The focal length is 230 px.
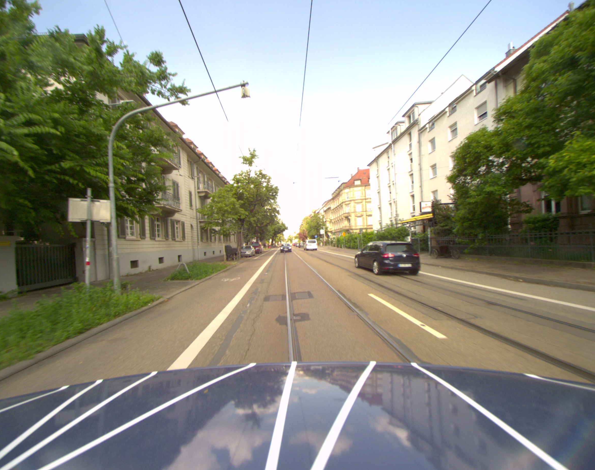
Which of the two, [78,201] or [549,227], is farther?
[549,227]

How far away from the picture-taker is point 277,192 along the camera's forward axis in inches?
1048

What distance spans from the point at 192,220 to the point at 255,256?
9508 millimetres

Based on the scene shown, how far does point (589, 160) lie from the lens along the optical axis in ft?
22.1

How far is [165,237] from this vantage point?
1729 centimetres

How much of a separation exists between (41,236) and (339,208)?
213 ft

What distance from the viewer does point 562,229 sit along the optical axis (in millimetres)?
12821

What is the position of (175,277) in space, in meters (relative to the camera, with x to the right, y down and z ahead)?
(-5.88, 2.06, 11.00)

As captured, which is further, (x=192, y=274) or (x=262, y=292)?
(x=192, y=274)

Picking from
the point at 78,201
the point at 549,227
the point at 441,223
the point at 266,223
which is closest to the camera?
the point at 78,201

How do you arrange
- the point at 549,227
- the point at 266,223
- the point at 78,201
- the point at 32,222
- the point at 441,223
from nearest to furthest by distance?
1. the point at 32,222
2. the point at 78,201
3. the point at 549,227
4. the point at 441,223
5. the point at 266,223

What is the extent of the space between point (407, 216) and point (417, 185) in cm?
451

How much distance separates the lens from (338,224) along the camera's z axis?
240ft

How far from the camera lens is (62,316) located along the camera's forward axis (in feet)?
15.3

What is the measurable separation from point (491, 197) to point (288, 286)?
986 cm

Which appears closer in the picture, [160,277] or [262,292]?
[262,292]

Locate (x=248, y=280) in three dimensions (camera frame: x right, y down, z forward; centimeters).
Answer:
(-233, 217, 1091)

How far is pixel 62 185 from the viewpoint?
24.2ft

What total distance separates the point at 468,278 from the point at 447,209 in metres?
9.26

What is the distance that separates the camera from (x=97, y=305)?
5622 mm

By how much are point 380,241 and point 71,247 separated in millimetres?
25501

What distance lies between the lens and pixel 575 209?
12.5 meters

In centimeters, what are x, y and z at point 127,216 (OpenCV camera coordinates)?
(-704, -74, 956)
